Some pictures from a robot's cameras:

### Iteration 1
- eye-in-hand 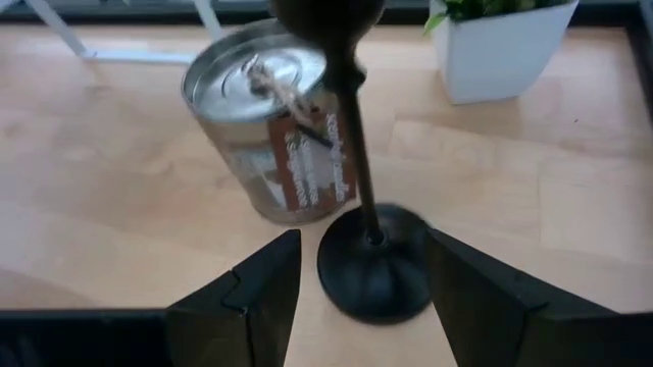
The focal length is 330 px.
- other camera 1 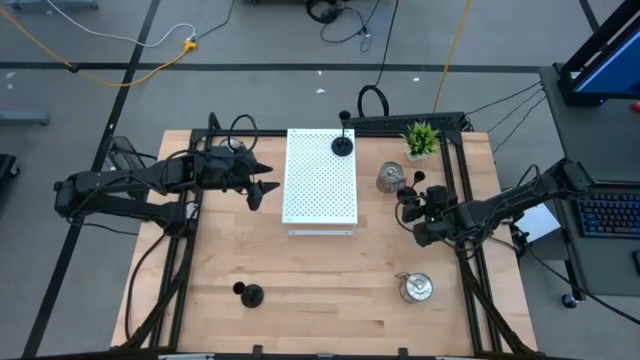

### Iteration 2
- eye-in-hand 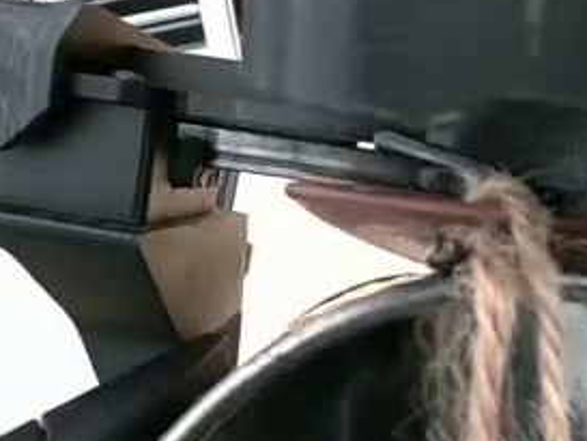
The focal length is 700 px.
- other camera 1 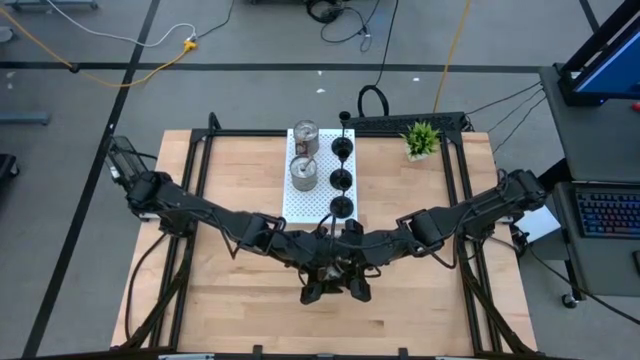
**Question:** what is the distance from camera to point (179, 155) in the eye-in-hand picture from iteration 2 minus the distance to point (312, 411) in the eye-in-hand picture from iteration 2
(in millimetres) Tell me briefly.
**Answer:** Looks like 21 mm.

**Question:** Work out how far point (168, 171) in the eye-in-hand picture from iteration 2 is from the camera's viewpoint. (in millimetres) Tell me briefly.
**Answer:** Somewhere near 98 mm.

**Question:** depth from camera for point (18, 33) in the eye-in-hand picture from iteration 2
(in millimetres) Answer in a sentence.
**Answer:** It's about 92 mm away.

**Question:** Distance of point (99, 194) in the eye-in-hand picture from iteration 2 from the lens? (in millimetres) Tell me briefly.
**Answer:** Around 93 mm.

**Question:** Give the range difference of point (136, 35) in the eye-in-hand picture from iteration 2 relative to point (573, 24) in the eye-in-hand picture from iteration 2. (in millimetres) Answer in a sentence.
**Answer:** I'd say 60 mm.

